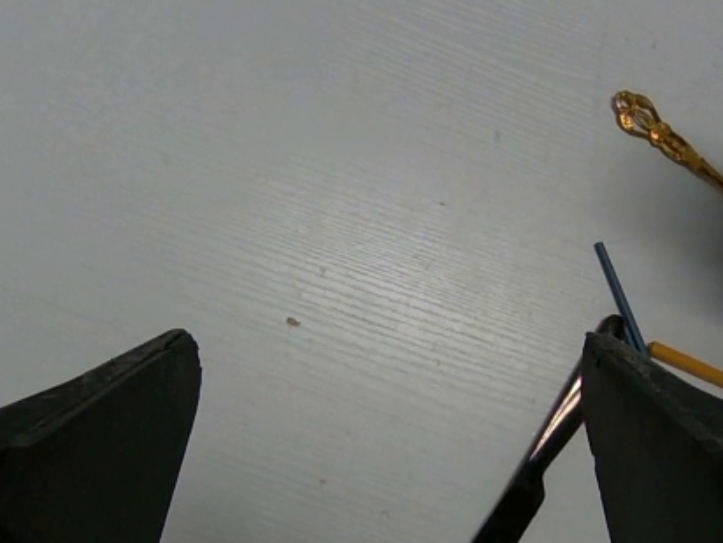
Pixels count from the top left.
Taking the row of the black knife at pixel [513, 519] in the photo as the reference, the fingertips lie above it.
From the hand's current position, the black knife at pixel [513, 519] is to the right.
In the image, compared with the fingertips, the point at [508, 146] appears higher.
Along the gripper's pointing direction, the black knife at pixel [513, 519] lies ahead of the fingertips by 4.1 centimetres.
